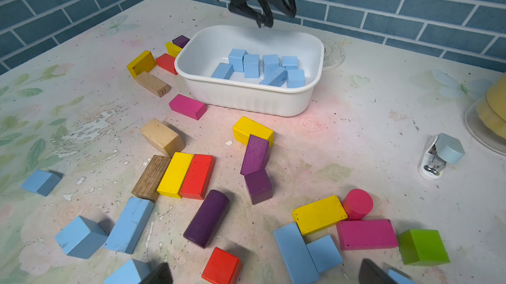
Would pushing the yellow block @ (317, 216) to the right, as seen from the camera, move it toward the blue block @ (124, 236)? no
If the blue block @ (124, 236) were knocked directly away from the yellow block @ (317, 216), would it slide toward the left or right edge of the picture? left
